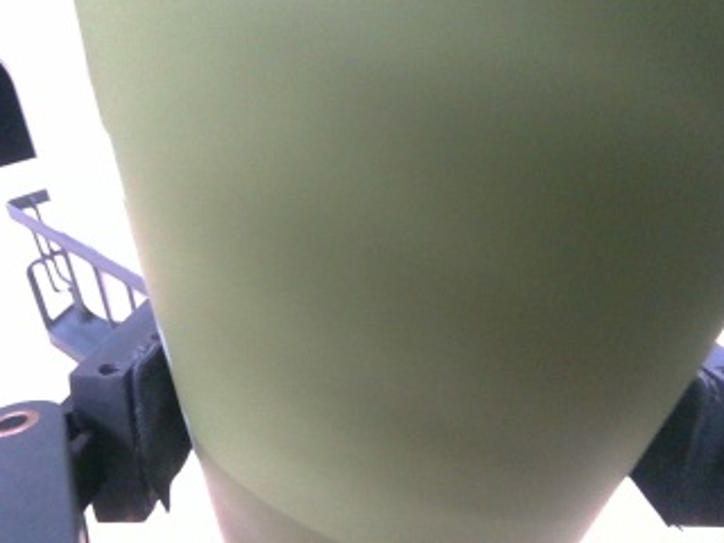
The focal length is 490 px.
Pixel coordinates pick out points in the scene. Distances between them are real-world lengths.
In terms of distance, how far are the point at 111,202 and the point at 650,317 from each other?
0.772 ft

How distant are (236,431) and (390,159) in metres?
0.04

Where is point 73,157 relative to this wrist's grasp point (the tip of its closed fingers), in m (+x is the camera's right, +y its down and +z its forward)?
(-0.134, -0.058, 0.101)

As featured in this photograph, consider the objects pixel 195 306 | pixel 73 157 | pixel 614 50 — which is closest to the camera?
pixel 614 50

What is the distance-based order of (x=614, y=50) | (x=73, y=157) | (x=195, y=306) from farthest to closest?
(x=73, y=157) → (x=195, y=306) → (x=614, y=50)

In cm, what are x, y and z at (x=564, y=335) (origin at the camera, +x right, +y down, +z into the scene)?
(1.8, 0.6, 4.5)

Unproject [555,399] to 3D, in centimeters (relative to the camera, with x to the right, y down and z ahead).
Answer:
(1.9, 1.3, 5.0)

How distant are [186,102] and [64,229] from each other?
24.7 cm

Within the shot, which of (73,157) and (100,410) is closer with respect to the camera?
(100,410)

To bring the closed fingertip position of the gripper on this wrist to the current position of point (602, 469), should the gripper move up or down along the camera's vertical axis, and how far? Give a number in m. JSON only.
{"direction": "down", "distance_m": 0.018}

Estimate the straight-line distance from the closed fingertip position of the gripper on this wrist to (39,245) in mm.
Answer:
257

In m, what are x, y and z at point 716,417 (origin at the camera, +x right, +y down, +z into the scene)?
(0.048, 0.020, 0.069)

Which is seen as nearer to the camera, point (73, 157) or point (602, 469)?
point (602, 469)

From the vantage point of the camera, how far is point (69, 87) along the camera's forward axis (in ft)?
0.64

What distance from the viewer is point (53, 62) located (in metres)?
0.19

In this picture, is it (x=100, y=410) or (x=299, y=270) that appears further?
(x=100, y=410)

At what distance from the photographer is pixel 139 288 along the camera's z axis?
0.722ft

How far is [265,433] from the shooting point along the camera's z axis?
6.0 cm

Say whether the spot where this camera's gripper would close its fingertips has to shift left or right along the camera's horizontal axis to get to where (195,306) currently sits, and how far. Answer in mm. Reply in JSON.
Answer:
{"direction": "left", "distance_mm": 23}

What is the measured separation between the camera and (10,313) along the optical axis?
339 mm

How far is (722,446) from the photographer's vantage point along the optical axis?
0.232ft

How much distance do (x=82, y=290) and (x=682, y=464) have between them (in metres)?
0.28

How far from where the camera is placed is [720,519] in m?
0.07

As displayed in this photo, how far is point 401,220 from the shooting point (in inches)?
1.57

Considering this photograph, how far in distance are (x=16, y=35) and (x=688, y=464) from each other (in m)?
0.24

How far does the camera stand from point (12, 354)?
308 mm

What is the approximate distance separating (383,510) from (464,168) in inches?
1.82
